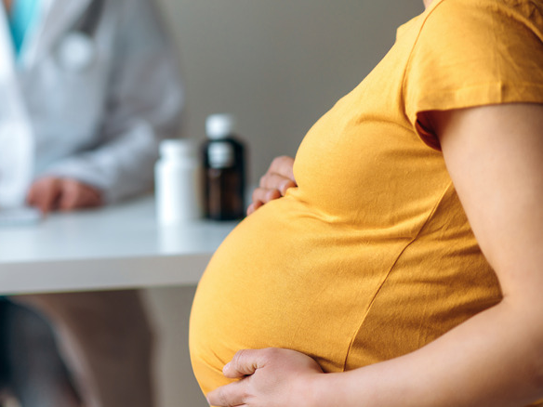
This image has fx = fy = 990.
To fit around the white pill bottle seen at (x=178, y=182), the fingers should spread 5 cm.
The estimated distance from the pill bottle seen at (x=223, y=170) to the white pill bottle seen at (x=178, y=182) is 6 cm.
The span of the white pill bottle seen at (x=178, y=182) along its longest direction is 10 cm.
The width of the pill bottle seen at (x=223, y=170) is 5 cm.
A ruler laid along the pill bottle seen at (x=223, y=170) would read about 12 cm.
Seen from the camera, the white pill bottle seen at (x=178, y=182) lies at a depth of 115 cm.
